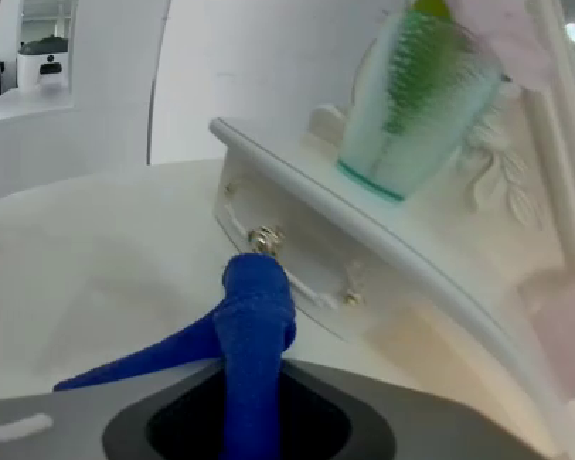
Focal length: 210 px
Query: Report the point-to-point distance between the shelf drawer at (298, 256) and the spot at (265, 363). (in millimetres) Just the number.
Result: 70
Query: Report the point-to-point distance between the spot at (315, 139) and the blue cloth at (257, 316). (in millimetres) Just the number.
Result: 180
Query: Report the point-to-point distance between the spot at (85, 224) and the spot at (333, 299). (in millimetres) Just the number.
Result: 207
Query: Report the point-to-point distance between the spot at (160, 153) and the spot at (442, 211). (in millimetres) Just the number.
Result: 735
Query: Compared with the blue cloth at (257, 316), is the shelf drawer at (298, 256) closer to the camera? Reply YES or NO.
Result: NO.
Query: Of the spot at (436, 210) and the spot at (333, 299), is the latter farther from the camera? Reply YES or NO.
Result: NO.
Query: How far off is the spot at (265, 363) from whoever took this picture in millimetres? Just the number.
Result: 78
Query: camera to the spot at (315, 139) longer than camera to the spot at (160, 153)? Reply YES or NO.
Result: NO.
